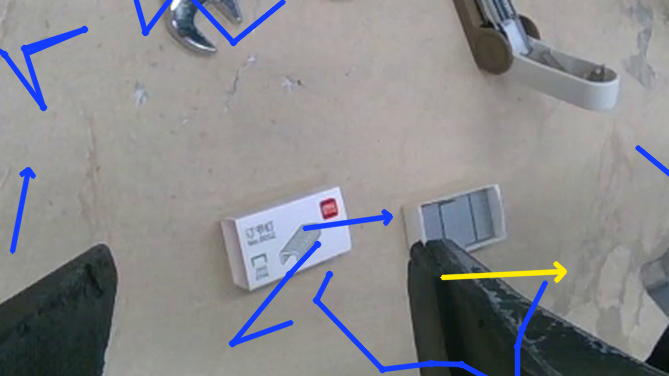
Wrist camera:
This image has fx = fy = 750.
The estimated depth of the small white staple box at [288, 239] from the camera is thirty-two centimetres.
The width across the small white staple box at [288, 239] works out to three centimetres.
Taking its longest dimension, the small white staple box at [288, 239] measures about six centimetres.
